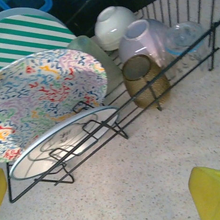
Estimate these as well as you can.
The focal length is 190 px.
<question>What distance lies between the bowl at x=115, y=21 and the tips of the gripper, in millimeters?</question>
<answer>405 millimeters</answer>
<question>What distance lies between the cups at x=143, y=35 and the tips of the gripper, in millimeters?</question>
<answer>303 millimeters</answer>
